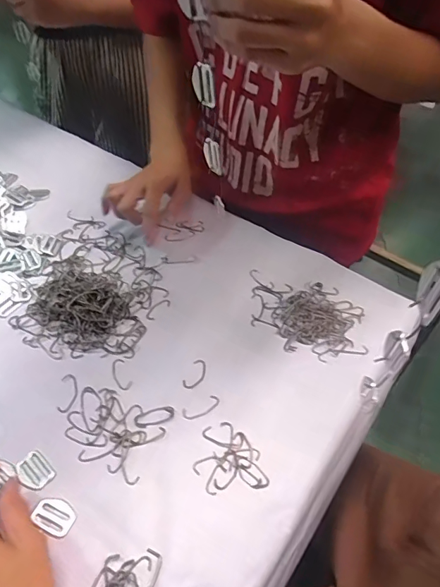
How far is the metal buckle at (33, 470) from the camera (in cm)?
36.3
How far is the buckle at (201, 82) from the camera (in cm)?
34.1
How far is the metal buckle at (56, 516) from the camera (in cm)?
34.1
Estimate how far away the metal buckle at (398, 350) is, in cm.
24.6
